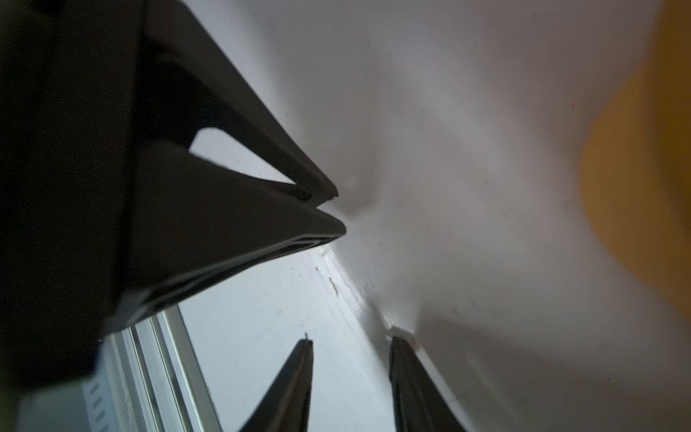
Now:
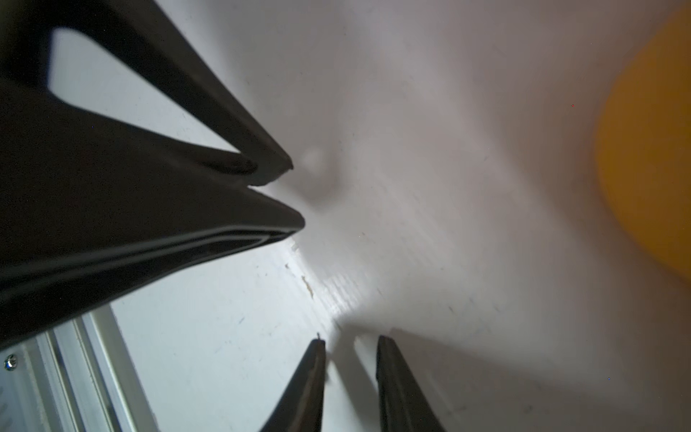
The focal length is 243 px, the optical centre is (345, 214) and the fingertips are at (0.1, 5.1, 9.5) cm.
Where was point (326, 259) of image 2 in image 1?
[351, 263]
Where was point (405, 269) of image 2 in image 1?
[416, 274]
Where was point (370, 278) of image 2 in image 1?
[386, 281]
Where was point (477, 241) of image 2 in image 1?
[477, 252]
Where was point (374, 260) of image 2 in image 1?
[390, 265]
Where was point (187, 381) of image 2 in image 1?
[234, 361]
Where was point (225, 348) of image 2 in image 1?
[265, 335]
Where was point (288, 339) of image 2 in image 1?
[316, 330]
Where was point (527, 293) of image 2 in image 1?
[520, 299]
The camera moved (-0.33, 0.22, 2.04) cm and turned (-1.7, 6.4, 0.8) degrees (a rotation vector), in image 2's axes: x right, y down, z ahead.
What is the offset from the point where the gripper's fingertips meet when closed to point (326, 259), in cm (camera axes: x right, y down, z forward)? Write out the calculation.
Same point in image 1: (351, 263)
Lens distortion: small
With the camera's turn undone = (351, 263) rotated by (1.7, -6.4, -0.8) degrees = (324, 256)
Disparity in y = 256 - 259 = -3 px, too small to triangulate
Estimated depth ≈ 10.3 cm
Right of the camera = (x - centre x) × depth / focal length = (326 - 345) × 10.3 / 243 = -0.8 cm
Down from the camera = (y - centre y) × depth / focal length = (259 - 214) × 10.3 / 243 = 1.9 cm
Offset = (right, down, depth) - fingertips = (-0.8, 1.9, 10.3) - (0.1, 5.1, 9.5) = (-0.9, -3.2, 0.8) cm
Is that point where the fingertips would close? no
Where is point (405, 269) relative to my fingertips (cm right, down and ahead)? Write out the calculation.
Same point in image 1: (416, 274)
Lens distortion: small
With the camera's turn undone = (416, 274) rotated by (1.7, -6.4, -0.8) degrees = (388, 264)
Disparity in x = 388 - 405 = -17 px
Pixels from centre = 388 - 345 = 43 px
Depth = (focal length × move right - pixels from centre × move ahead) / disparity = (243 × (-0.33) - 43 × 2.04) / (-17) = (-80.19 - 87.72) / (-17) = -167.91 / (-17) = 9.9 cm
Right of the camera = (x - centre x) × depth / focal length = (405 - 345) × 9.9 / 243 = 2.4 cm
Down from the camera = (y - centre y) × depth / focal length = (269 - 214) × 9.9 / 243 = 2.2 cm
Offset = (right, down, depth) - fingertips = (2.4, 2.2, 9.9) - (0.1, 5.1, 9.5) = (2.3, -2.9, 0.4) cm
Is that point where the fingertips would close? no
